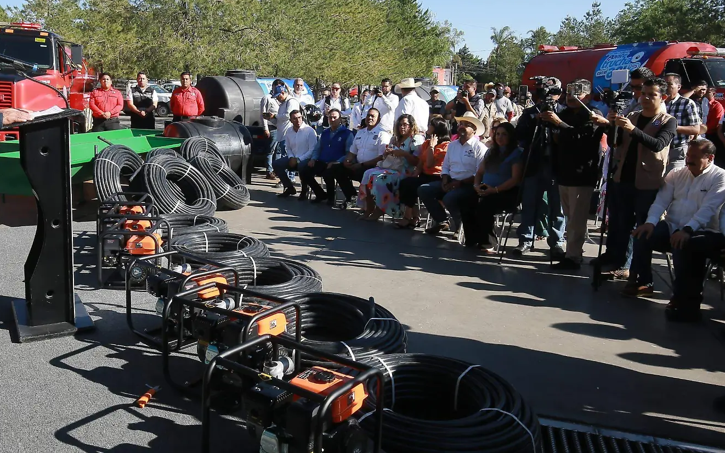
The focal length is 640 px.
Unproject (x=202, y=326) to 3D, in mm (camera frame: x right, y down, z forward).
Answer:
(-803, 502, 3195)

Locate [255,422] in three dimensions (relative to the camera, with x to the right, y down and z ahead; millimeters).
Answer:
(-414, 753, 2492)

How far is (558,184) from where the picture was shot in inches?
272

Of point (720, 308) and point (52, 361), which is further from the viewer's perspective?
point (720, 308)

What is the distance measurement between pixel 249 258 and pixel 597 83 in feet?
54.1

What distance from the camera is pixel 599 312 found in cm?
551

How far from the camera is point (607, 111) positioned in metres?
9.14

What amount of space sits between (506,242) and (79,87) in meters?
10.7

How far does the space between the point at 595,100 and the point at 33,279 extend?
9401 mm

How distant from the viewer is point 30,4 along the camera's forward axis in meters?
35.0

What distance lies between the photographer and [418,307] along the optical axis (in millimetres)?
5330

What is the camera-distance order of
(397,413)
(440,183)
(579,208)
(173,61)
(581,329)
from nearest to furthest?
(397,413) < (581,329) < (579,208) < (440,183) < (173,61)

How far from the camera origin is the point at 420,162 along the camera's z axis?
8465 mm

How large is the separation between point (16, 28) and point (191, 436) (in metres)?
11.7

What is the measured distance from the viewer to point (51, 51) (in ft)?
39.4

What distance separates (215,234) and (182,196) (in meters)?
2.27

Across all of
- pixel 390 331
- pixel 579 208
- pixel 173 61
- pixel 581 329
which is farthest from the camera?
pixel 173 61

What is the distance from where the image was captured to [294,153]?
10.6m

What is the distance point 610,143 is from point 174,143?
6.27 metres

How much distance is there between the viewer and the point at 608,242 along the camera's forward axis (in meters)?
6.47

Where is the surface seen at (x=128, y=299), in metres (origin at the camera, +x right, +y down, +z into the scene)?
(-1.49, 0.46, 4.01)

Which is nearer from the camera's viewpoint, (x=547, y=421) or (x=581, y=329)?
(x=547, y=421)

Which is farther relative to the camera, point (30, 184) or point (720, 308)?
point (720, 308)
